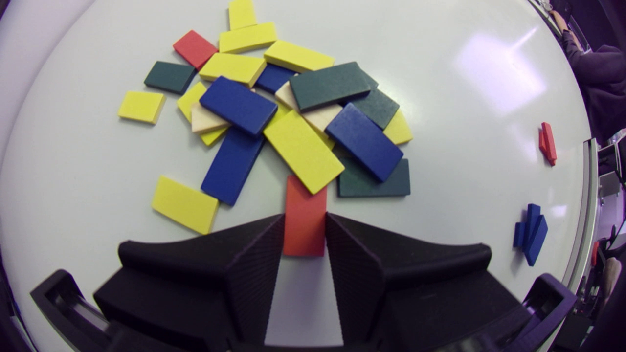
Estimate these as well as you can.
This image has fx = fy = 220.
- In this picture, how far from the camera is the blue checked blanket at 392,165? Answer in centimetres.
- Can't see any blue checked blanket.
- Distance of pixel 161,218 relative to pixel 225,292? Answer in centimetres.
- About 9.6 centimeters.
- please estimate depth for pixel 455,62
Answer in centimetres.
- About 14.6 centimeters.
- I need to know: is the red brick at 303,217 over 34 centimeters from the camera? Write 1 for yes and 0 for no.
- 0
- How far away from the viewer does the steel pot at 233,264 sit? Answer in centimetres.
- Steel pot not found.
